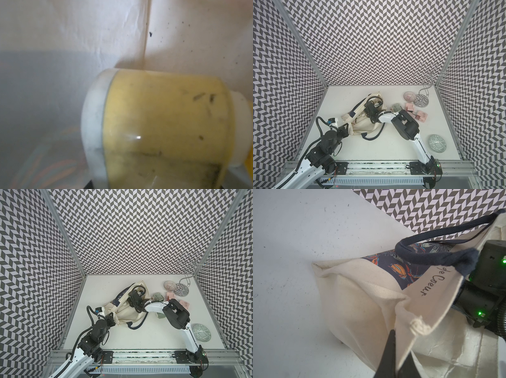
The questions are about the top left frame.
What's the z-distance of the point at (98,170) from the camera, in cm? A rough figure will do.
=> The depth is 6 cm.
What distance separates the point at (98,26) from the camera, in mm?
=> 78 mm, roughly.
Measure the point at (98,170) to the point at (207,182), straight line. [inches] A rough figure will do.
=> Somewhere around 2 in.
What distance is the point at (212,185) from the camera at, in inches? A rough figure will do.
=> The point at (212,185) sits about 2 in away.
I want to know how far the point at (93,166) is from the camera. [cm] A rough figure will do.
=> It's about 6 cm away.
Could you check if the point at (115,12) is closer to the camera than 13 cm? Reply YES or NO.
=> YES
